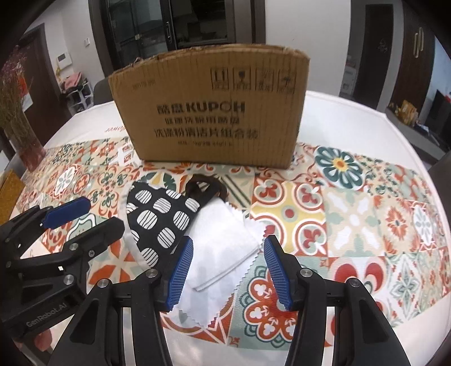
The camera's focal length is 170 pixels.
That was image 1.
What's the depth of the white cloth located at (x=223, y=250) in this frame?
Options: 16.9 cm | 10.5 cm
16.9 cm
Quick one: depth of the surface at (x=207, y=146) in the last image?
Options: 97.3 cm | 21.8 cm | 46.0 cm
21.8 cm
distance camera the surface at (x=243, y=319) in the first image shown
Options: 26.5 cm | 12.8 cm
12.8 cm
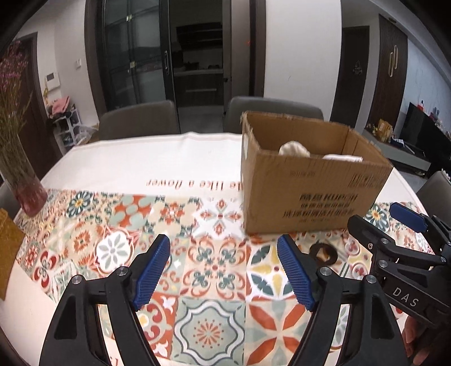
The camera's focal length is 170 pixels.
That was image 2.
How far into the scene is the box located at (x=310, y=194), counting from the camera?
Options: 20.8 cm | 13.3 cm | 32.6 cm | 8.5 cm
20.8 cm
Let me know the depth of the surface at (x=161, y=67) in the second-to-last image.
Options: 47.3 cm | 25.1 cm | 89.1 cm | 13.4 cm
13.4 cm
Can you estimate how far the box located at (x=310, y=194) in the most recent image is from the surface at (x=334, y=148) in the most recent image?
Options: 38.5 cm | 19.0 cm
19.0 cm
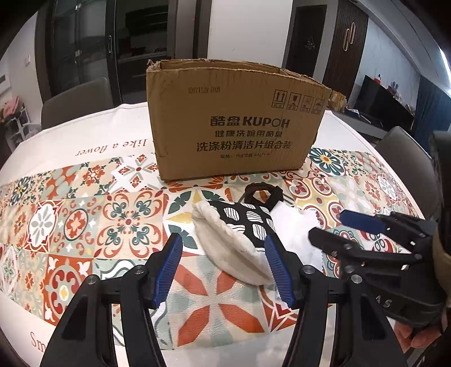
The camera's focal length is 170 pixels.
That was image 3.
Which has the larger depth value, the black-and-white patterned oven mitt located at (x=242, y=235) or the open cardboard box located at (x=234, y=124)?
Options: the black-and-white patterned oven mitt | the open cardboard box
the open cardboard box
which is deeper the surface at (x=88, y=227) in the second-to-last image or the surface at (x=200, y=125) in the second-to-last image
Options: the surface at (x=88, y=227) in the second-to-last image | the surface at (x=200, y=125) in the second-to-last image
the surface at (x=200, y=125) in the second-to-last image
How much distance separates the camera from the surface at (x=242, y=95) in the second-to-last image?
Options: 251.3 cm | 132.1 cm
132.1 cm
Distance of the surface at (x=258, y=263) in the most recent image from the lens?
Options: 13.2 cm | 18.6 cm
13.2 cm
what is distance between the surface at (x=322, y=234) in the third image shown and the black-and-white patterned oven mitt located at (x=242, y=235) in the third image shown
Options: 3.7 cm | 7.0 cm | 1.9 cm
7.0 cm
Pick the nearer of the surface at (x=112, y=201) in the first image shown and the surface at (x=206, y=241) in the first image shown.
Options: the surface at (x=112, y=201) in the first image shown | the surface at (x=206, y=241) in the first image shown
the surface at (x=206, y=241) in the first image shown
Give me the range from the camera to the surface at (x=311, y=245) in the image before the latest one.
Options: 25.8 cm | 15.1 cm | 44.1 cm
25.8 cm
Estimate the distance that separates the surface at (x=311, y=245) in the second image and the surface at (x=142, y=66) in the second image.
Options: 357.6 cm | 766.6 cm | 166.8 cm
166.8 cm
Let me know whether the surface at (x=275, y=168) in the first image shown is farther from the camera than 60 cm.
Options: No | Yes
No
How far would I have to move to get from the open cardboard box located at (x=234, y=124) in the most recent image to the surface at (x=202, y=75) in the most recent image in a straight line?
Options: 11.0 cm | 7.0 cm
7.0 cm
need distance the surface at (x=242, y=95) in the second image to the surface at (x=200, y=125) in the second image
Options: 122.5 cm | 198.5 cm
122.5 cm
